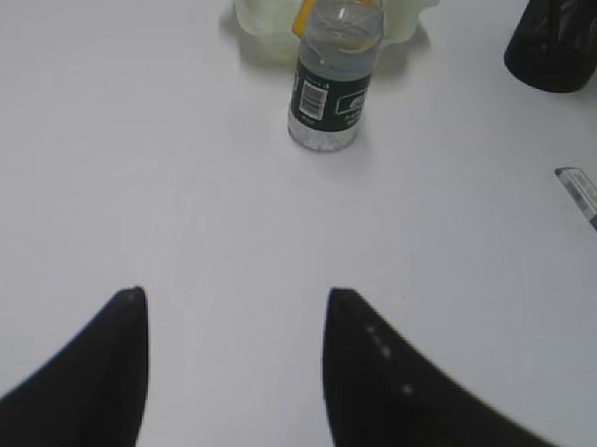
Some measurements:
How far vertically does the bottle sit from the gripper's forward line, in the gripper's own frame?
1. down 22 millimeters 2. up 22 millimeters
Answer: 2. up 22 millimeters
Quick one: is the bottle leftward of the tool tip?
1. No 2. Yes
Answer: 1. No
How far does the arm still need to advance before the fingertips are even with the bottle?
1. 645 millimeters 2. 310 millimeters
Answer: 2. 310 millimeters
